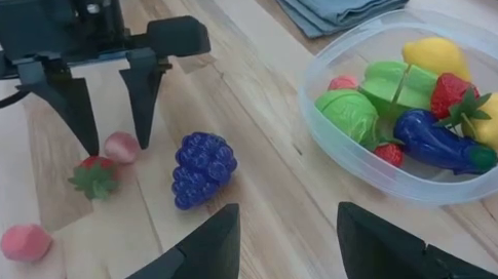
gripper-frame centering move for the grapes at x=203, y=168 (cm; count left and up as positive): 5.1, -4.0
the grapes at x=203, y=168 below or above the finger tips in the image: above
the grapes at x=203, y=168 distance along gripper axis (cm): 13.7
